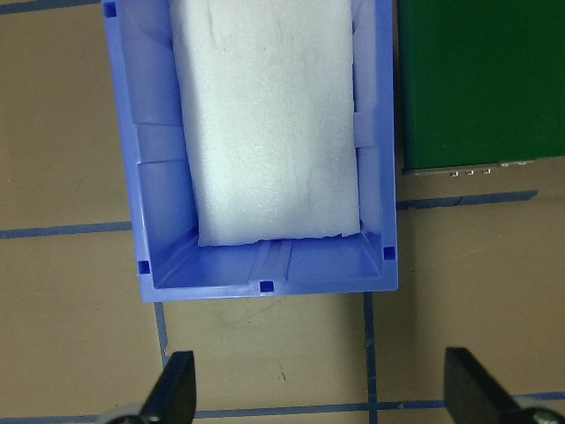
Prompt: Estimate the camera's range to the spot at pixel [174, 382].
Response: 4.8 inches

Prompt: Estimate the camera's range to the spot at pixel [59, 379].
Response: 19.5 inches

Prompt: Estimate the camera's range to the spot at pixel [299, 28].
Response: 15.2 inches

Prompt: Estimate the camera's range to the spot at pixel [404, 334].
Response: 18.3 inches

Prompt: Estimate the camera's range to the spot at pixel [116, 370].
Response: 19.3 inches

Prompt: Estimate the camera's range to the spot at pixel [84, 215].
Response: 18.0 inches

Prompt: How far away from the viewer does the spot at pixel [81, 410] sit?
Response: 19.7 inches

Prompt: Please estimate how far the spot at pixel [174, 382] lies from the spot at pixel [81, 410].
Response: 18.7 inches

